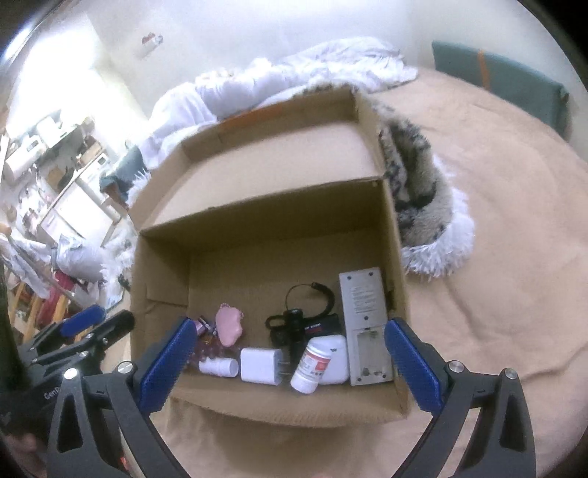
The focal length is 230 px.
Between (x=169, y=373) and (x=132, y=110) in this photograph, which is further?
(x=132, y=110)

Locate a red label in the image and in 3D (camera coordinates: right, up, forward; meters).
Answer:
(312, 366), at (0.019, -0.102, 0.191)

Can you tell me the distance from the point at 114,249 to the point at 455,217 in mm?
627

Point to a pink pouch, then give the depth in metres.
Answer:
[228, 325], 0.254 metres

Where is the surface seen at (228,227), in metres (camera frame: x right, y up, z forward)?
(-0.069, 0.031, 0.237)

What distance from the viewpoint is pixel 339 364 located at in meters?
0.209

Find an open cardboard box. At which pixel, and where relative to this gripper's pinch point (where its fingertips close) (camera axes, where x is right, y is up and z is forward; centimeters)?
[272,235], offset (-2.5, 6.0, 13.8)

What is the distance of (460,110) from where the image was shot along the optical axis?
46.2 centimetres

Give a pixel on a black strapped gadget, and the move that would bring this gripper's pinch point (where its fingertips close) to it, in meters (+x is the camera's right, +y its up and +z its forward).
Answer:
(294,324), offset (0.000, -0.034, 0.097)

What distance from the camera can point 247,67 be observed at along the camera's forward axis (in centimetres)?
106.1

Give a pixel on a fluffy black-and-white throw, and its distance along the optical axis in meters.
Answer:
[422,205], 0.252 meters

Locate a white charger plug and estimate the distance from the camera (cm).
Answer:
(260, 366), 22.6 cm

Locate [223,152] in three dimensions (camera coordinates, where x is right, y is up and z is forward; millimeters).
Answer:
(-108, 162, 317)

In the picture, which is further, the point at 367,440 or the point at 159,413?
the point at 159,413

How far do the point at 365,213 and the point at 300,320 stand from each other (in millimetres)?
126

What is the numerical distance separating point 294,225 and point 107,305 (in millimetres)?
1723

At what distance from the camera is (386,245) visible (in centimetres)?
19.6

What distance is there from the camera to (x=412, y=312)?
22.7cm

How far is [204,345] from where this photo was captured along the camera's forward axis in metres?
0.256

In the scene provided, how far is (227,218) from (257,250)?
8.3 cm

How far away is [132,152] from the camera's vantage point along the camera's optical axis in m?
0.482

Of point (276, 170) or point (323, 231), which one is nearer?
point (276, 170)

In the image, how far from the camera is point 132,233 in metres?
0.382
